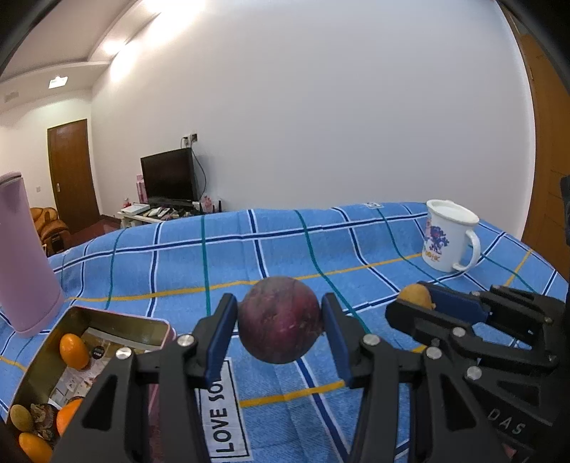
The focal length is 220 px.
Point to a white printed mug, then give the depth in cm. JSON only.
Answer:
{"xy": [449, 234], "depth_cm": 25.3}

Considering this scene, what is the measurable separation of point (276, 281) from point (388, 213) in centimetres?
33.6

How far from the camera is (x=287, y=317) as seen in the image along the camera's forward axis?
10.0 cm

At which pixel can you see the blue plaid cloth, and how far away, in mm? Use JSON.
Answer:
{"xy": [285, 249], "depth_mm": 322}

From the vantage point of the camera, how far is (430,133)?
2.820 ft

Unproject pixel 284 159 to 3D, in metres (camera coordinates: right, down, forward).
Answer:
(0.032, -0.539, 1.326)

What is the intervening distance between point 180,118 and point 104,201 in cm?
268.4

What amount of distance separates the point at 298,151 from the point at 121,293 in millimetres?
1251

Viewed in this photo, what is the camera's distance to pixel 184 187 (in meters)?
1.637

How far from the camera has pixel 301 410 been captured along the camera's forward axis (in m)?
0.128

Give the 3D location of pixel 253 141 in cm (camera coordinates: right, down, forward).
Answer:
(-17.5, -69.3, 136.4)

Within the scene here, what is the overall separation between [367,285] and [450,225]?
0.161 meters

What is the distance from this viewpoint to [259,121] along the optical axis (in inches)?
50.56

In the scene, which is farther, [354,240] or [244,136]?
[244,136]

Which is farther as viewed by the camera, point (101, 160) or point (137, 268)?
point (101, 160)

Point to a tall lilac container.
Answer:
(21,256)

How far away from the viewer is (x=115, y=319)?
0.161m

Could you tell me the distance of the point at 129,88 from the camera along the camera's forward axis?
1.671 m

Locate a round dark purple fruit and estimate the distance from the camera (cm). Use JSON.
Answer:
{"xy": [279, 320], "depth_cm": 9.9}

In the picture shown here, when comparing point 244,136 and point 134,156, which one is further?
point 134,156

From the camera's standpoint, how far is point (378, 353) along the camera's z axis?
6.8cm

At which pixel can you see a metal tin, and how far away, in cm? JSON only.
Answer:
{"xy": [118, 320], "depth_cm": 16.2}
